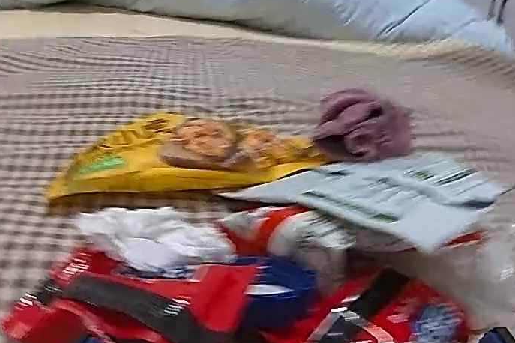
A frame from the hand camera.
> The yellow packet @ [165, 151] — how long is it (cm)?
Looks like 16.5 cm.
> How far does the purple cloth @ [360, 123] lie from the point of view of this shot (cm)?
Somewhere near 30.1 cm.
